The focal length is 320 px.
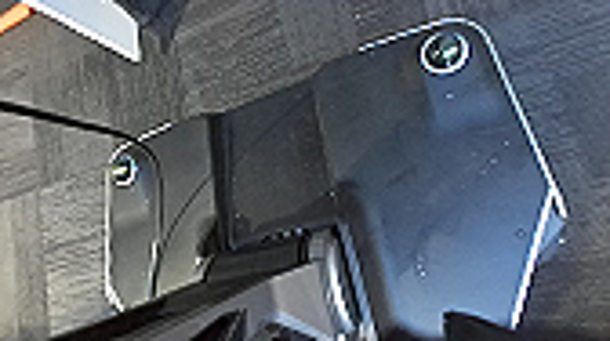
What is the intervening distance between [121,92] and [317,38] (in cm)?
60.8

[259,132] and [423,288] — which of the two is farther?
[259,132]

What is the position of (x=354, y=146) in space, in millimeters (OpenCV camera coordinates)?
(82, -38, 453)

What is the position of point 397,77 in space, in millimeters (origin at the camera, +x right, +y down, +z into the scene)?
(143, -135, 447)

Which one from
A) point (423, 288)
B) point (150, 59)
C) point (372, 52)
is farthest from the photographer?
point (150, 59)

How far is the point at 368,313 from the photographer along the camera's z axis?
36.7 cm

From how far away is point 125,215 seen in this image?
0.585m

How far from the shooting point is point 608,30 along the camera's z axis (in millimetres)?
581

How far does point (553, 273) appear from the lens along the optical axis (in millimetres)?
594

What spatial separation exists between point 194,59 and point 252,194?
1.735 feet

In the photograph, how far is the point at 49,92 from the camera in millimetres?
1044

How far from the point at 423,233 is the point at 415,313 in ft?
0.307

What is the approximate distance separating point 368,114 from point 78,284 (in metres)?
0.997

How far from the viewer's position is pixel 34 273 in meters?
1.013

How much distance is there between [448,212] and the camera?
0.384 m

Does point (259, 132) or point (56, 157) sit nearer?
point (259, 132)

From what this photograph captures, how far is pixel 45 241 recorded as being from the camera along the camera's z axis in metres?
1.006

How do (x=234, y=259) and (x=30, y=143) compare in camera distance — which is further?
(x=30, y=143)

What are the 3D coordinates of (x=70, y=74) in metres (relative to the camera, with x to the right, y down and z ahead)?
(-0.727, -0.320, 1.016)

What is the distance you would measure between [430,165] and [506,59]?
0.400 meters

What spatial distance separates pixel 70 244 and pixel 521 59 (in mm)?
1268

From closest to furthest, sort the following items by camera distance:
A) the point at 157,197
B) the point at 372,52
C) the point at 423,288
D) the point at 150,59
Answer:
the point at 423,288 < the point at 372,52 < the point at 157,197 < the point at 150,59

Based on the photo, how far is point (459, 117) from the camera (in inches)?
15.78
